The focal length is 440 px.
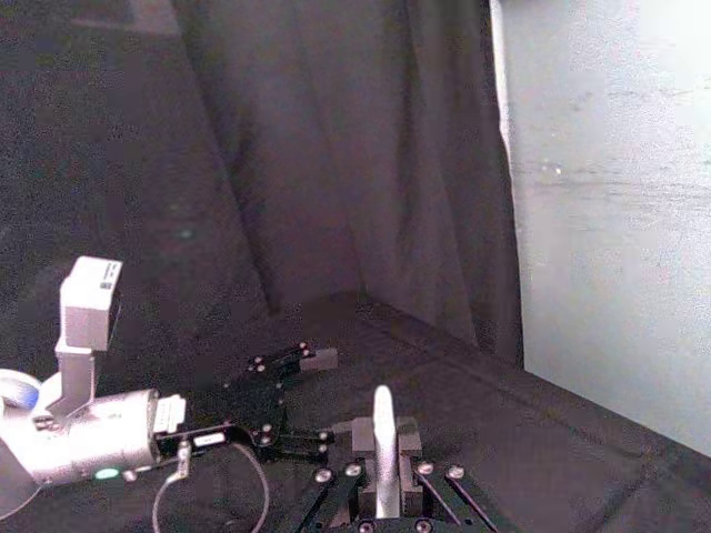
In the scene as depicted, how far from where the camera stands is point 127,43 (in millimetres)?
613

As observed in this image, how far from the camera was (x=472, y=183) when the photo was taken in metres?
0.803

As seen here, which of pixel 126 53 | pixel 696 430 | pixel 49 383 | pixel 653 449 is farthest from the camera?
pixel 696 430

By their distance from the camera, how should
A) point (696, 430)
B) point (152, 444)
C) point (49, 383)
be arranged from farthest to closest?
point (696, 430)
point (152, 444)
point (49, 383)

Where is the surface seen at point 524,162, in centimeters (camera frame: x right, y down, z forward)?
(30.5, -18.8, 78.3)

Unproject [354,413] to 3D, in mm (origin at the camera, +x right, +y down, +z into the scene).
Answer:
(0, 170, 507)

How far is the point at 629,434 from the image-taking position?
39.9 cm

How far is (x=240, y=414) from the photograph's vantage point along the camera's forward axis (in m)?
0.338

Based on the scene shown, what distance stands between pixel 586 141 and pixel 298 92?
1.528 ft

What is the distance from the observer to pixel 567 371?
84.1 cm

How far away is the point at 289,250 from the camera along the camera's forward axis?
81.0cm

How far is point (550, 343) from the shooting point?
2.805 ft

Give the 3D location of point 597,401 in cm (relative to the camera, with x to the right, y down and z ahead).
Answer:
(44.7, 24.8, 80.1)

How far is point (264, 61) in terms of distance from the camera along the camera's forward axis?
2.282 ft

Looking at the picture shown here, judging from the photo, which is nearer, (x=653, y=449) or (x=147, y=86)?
(x=653, y=449)

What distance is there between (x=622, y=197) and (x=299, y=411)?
0.562 m

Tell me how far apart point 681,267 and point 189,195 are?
743 millimetres

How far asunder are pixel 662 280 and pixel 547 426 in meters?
0.368

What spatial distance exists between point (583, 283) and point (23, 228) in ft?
2.909

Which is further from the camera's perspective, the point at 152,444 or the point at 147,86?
the point at 147,86

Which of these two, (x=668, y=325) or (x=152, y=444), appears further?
(x=668, y=325)

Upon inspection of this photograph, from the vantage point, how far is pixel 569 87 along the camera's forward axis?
2.201ft

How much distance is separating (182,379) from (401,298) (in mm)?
432
